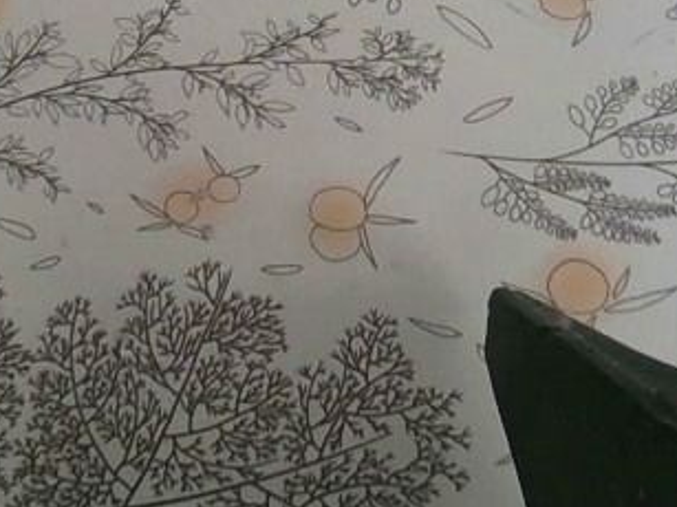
[request] Do you think the point at (647, 115) or the point at (113, 450) is closer to the camera? Use a full sentence.
[reply] Checking the point at (647, 115) against the point at (113, 450), the one with less depth is the point at (113, 450).
[request] Camera-to-point at (596, 371) range (millimeters)? Use a full sentence.
[reply] The camera sees the point at (596, 371) at a depth of 110mm.
[request] Please tell me the depth of the point at (378, 47) as seen from the camera. In millimeters, please. Use a full sentence.
[reply] In this image, the depth of the point at (378, 47) is roughly 179mm.
